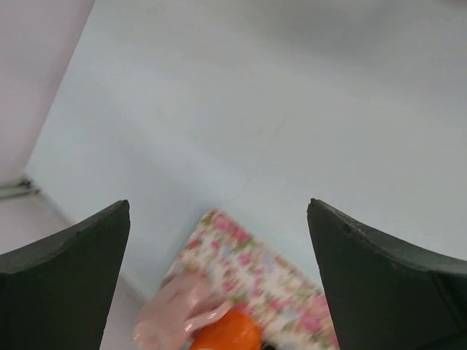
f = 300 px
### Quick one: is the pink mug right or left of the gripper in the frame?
left

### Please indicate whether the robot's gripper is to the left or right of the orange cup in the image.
left

